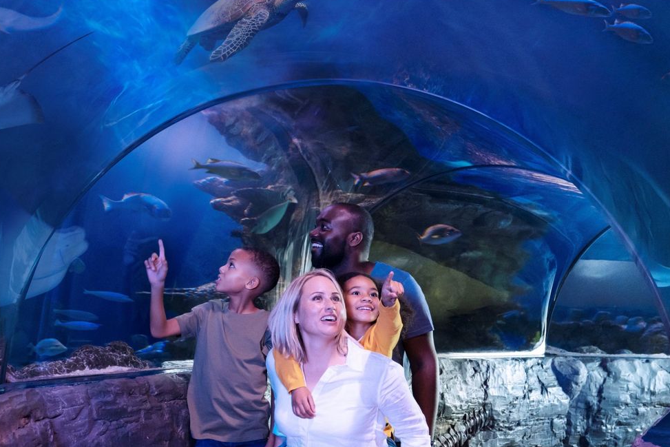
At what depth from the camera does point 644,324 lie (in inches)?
218

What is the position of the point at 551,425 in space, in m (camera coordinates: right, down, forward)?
(1.66, 1.54, 4.92)

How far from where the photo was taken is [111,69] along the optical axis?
13.9 feet

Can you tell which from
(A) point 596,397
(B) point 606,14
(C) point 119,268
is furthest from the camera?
(A) point 596,397

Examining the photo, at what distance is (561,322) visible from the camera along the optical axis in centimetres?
585

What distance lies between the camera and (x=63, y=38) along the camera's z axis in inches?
160

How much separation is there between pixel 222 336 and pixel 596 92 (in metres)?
2.57

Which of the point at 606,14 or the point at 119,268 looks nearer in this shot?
the point at 606,14

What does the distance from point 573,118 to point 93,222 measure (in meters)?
3.08

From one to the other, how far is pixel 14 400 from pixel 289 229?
185cm

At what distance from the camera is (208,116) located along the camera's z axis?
4.28m

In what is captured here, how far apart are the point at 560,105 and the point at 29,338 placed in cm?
364

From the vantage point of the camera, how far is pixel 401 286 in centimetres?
368

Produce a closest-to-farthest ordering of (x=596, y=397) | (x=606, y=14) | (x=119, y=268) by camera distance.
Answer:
(x=606, y=14) → (x=119, y=268) → (x=596, y=397)

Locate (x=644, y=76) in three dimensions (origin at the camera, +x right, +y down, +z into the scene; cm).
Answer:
(175, -83, 369)

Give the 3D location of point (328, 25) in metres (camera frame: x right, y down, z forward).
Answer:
(-0.03, -1.16, 3.95)

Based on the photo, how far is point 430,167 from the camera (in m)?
4.63

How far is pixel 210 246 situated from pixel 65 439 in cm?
139

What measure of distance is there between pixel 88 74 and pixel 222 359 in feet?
6.36

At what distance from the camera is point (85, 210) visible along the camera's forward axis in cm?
439

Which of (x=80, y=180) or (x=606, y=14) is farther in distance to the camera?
(x=80, y=180)

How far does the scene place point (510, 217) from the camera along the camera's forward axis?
5131mm

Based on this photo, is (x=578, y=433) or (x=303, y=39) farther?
(x=578, y=433)
